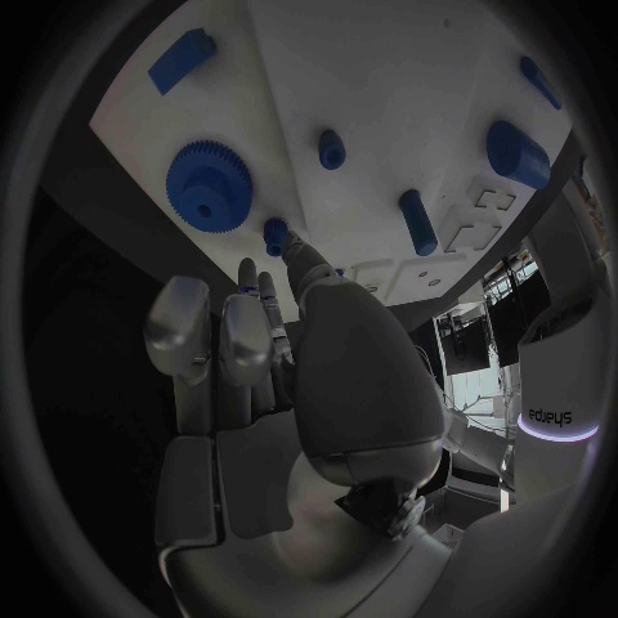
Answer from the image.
**Question:** How far is the blue gear at column 206, row 187 from where the picture was taken? Roughly is fine. Reply in plain English.
**Answer:** From where the picture was taken, the blue gear at column 206, row 187 is about 8 centimeters away.

**Question:** Q: distance between the blue gear at column 206, row 187 and the small blue peg at column 274, row 234? Roughly is fine. Reply in plain English.
**Answer:** The distance from the blue gear at column 206, row 187 to the small blue peg at column 274, row 234 is 6 centimeters.

**Question:** How far away from the viewer does the small blue peg at column 274, row 234 sit? Roughly is fine. Reply in plain English.
**Answer:** The camera sees the small blue peg at column 274, row 234 at a depth of 13 centimeters.

**Question:** Looking at this photo, what's the depth of point column 160, row 225? Roughly is fine. Reply in plain English.
**Answer:** Point column 160, row 225 lies at roughly 12 centimeters from the camera.

**Question:** Let me know the depth of point column 282, row 139. Roughly is fine. Reply in plain English.
**Answer:** The estimated depth of point column 282, row 139 from the camera is 8 centimeters.

